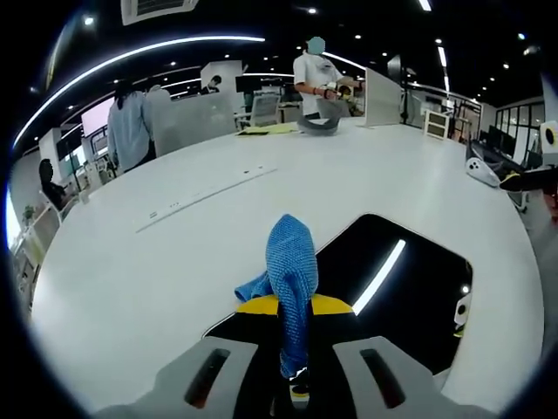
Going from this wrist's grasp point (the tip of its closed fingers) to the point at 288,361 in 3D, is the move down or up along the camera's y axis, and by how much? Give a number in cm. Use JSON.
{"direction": "down", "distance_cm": 3.1}

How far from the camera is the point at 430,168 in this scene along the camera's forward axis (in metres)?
0.38

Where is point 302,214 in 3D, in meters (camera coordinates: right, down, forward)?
(0.016, 0.001, 0.232)

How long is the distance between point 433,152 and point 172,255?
0.84m

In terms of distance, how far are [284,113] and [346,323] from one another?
4.60 m

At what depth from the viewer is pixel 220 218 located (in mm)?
233

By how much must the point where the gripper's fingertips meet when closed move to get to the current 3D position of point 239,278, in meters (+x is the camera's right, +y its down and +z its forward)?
(-0.042, 0.008, 0.030)

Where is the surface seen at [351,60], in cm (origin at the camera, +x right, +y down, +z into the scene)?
(214.1, -522.9, 440.1)

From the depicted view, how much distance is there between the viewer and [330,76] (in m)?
1.27

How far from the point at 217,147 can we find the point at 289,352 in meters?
0.65

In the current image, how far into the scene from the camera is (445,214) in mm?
210

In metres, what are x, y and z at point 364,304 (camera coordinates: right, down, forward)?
(0.057, 0.069, 0.120)

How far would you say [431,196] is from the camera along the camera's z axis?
254mm

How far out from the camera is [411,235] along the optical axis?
0.580ft

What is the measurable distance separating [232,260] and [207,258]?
0.096ft

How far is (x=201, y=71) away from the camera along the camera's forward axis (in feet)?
14.54

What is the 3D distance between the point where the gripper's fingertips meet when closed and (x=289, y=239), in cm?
3.3

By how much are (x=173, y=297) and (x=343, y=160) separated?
408mm

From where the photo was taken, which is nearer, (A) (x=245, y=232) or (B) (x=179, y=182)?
(A) (x=245, y=232)

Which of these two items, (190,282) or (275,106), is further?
(275,106)

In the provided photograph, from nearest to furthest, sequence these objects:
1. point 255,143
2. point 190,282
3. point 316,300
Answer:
point 316,300
point 190,282
point 255,143

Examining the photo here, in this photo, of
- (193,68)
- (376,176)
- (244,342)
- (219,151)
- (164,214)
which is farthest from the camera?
(193,68)

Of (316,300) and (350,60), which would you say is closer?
(316,300)

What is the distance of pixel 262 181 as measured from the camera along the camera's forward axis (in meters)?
0.32

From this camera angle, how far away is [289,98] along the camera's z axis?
5.08 m

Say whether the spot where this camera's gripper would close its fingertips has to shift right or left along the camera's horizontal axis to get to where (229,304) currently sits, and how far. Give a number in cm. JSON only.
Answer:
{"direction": "left", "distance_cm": 4.6}

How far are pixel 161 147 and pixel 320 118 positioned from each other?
1.18m
